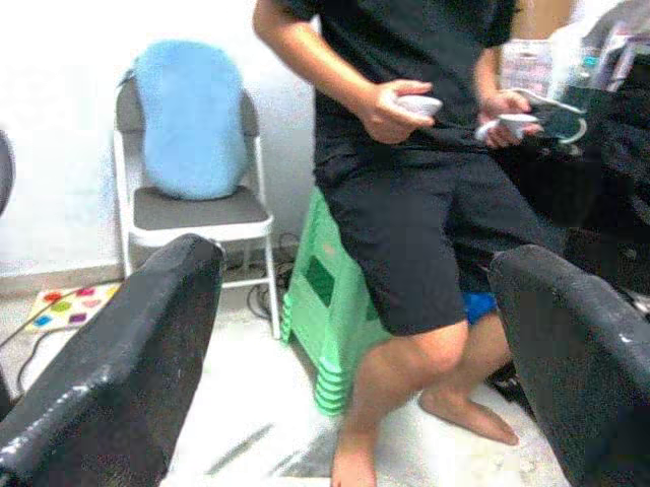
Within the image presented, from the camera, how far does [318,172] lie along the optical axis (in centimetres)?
76.6

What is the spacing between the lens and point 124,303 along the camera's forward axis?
6.7cm

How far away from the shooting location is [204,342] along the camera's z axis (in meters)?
0.091

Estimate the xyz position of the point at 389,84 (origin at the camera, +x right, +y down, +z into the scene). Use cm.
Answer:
(9.5, -23.3, 60.6)

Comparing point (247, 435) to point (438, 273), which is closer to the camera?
point (438, 273)

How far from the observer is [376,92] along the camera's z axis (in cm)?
60.1

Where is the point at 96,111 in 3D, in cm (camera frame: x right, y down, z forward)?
(-61.5, -35.0, 109.1)

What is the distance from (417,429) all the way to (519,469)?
23.5 centimetres

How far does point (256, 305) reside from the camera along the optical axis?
50.71 inches

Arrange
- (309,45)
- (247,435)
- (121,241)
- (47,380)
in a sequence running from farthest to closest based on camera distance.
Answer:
1. (121,241)
2. (247,435)
3. (309,45)
4. (47,380)

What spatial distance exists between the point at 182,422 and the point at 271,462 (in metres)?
0.898

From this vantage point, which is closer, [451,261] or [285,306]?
[451,261]

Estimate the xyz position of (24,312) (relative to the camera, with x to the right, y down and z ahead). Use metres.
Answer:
(-0.838, 0.201, 1.131)

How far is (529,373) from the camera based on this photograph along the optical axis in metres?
0.088

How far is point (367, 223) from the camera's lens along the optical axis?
0.685 m

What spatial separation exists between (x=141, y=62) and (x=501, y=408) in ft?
4.225

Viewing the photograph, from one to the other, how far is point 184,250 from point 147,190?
1.135 m

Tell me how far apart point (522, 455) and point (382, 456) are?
338mm

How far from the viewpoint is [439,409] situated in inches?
40.21

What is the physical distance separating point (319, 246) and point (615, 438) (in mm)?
907

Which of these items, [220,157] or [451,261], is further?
[220,157]

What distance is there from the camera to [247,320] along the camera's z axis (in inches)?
48.30

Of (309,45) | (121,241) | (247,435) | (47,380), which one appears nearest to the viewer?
(47,380)
